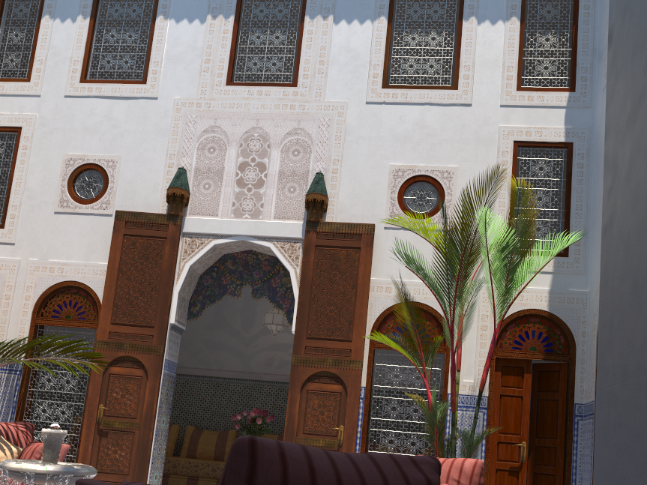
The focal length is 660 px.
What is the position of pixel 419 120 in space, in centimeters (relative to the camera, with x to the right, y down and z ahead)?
(81, -102, 577)

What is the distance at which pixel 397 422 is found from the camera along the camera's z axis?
7192 mm

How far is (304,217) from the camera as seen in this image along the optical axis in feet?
18.5

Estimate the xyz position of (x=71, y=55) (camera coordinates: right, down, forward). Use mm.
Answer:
(-2314, -1691, 6501)

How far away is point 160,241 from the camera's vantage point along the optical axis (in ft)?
18.7

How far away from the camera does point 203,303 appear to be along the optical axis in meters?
5.83

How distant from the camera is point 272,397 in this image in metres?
7.50

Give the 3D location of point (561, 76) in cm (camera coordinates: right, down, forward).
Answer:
(282, -194, 810)

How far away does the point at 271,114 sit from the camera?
599cm

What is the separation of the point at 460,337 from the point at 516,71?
2.64 m

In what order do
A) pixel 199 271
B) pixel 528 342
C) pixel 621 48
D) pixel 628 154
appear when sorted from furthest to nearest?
pixel 199 271 → pixel 528 342 → pixel 621 48 → pixel 628 154

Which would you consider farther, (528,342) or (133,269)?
(133,269)

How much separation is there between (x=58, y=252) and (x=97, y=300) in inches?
23.4

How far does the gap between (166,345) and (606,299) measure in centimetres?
523

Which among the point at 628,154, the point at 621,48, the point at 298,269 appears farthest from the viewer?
the point at 298,269

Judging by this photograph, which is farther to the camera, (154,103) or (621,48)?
(154,103)

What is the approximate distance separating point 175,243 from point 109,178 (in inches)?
36.4

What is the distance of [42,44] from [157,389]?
349 cm

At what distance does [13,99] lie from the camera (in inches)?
254

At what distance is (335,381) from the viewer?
5.10 metres

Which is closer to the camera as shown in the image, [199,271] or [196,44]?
[199,271]

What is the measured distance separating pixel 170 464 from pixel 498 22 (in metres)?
5.29

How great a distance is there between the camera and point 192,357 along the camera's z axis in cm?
780
